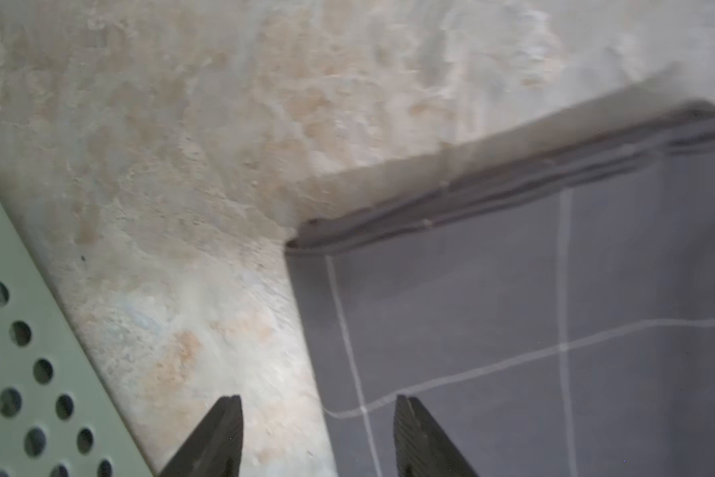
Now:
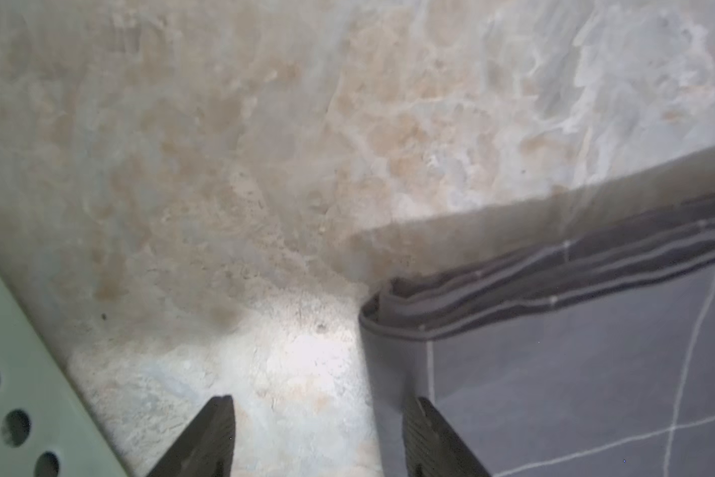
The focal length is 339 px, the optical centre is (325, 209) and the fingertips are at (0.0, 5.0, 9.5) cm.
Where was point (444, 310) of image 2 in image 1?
[343, 234]
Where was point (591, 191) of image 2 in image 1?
[473, 146]
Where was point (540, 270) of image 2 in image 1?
[423, 203]
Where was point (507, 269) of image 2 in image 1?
[395, 202]
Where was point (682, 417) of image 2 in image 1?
[569, 336]
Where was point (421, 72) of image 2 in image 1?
[322, 55]
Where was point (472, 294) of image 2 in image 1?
[367, 221]
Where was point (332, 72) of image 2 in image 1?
[253, 57]
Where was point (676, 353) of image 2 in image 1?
[554, 278]
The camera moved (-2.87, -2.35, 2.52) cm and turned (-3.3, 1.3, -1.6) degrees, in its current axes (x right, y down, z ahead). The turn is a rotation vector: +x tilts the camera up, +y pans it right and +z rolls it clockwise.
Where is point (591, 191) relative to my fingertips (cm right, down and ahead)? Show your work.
Same point in image 1: (473, 146)
Lens distortion: small
Corrected for the turn = (473, 146) rotated by (3.3, -1.3, 1.6) degrees = (468, 130)
Parallax in x = 468 − 591 = -123 px
Pixels from centre = 468 − 325 = 143 px
Depth = (focal length × move right − pixels from centre × move ahead) / parallax = (339 × (-2.87) − 143 × 2.52) / (-123) = (-972.93 − 360.36) / (-123) = -1333.29 / (-123) = 10.8 cm
Right of the camera = (x − centre x) × depth / focal length = (591 − 325) × 10.8 / 339 = 8.5 cm
Down from the camera = (y − centre y) × depth / focal length = (191 − 209) × 10.8 / 339 = -0.6 cm
From the fingertips = (right, down, depth) − fingertips = (8.5, -0.6, 10.8) − (0.0, 5.0, 9.5) = (8.5, -5.6, 1.3) cm
Between the fingers? no
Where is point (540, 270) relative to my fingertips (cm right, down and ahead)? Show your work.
Same point in image 1: (423, 203)
Lens distortion: small
Corrected for the turn = (423, 203) rotated by (3.3, -1.3, 1.6) degrees = (415, 186)
Parallax in x = 415 − 540 = -125 px
Pixels from centre = 415 − 325 = 90 px
Depth = (focal length × move right − pixels from centre × move ahead) / parallax = (339 × (-2.87) − 90 × 2.52) / (-125) = (-972.93 − 226.8) / (-125) = -1199.73 / (-125) = 9.6 cm
Right of the camera = (x − centre x) × depth / focal length = (540 − 325) × 9.6 / 339 = 6.1 cm
Down from the camera = (y − centre y) × depth / focal length = (270 − 209) × 9.6 / 339 = 1.7 cm
From the fingertips = (right, down, depth) − fingertips = (6.1, 1.7, 9.6) − (0.0, 5.0, 9.5) = (6.1, -3.3, 0.1) cm
Between the fingers? no
